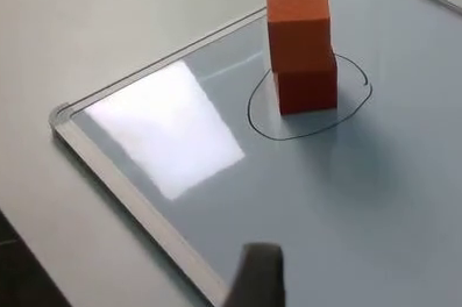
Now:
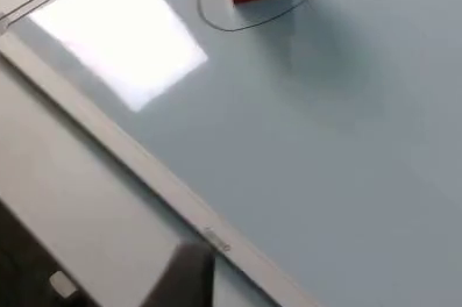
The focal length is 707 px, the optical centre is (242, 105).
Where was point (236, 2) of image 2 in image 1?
[283, 114]
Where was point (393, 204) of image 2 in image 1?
out of view
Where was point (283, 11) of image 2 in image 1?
[327, 126]
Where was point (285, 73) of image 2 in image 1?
[323, 185]
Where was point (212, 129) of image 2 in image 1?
[250, 232]
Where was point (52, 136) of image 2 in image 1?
[102, 224]
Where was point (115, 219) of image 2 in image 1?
out of view
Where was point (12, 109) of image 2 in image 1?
[67, 194]
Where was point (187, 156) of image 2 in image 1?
[225, 256]
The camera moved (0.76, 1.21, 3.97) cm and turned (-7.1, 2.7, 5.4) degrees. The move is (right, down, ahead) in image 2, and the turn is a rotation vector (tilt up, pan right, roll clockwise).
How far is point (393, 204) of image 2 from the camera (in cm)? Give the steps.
Match in image 1: out of view, so can't triangulate
Estimated depth ≈ 43.6 cm
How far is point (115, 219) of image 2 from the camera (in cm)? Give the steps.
Match in image 1: out of view, so can't triangulate
Estimated depth ≈ 45.2 cm
